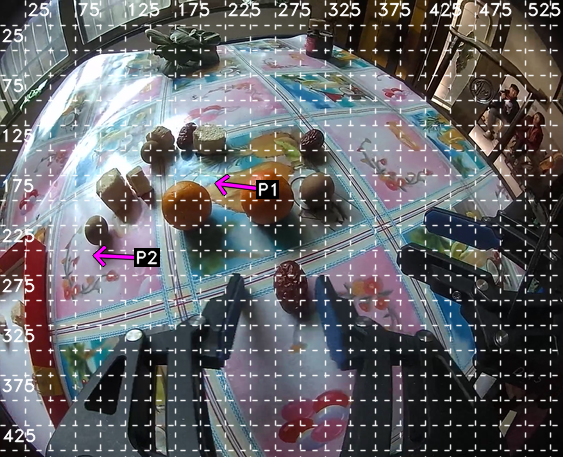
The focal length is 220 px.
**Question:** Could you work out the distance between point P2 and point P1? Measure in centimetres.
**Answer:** 12.4 centimeters

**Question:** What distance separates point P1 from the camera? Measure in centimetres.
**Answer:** 16.6 centimeters

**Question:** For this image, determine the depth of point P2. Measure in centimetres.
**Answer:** 13.1 centimeters

